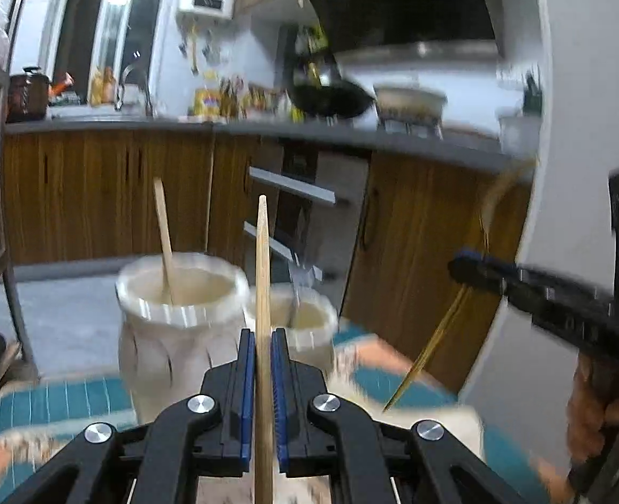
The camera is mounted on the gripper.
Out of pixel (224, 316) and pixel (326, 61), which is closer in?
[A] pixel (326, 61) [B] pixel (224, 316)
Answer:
[B]
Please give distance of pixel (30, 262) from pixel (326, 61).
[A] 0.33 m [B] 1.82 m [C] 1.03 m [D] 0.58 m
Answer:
[B]
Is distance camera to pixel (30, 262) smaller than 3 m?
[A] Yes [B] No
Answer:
[A]
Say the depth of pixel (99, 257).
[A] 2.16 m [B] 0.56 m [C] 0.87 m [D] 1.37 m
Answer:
[D]
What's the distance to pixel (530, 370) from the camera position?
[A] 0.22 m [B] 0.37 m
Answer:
[B]
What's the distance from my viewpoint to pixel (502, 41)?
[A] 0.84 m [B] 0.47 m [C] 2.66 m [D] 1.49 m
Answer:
[A]
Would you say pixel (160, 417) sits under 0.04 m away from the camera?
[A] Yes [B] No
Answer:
[B]
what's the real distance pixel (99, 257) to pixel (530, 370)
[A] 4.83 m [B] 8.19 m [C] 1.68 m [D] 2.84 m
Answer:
[C]
